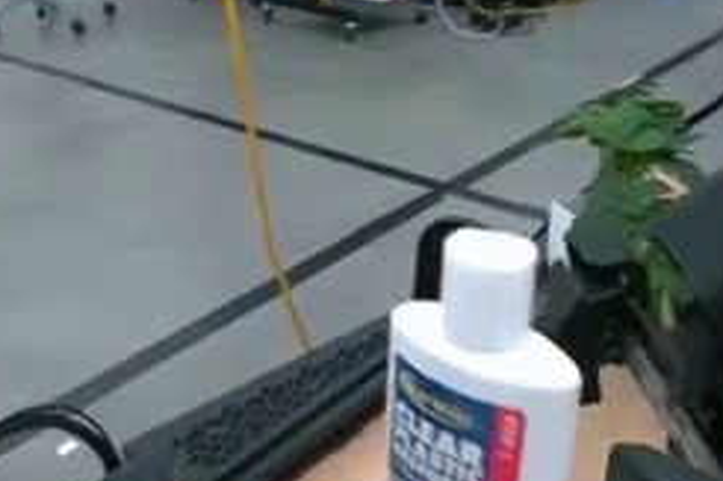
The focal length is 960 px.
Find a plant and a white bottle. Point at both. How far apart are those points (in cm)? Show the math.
Plant: at (630, 122), depth ≈ 52.5 cm
White bottle: at (485, 379), depth ≈ 27.5 cm
Difference across the image ≈ 17.8 cm
Depth difference = 52.5 - 27.5 = 25.0 cm
Distance = √(difference across the image² + depth difference²) = √(17.8² + 25.0²) = 30.7 cm
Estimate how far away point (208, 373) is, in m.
2.132
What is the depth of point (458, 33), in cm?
444.3
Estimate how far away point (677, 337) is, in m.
0.328
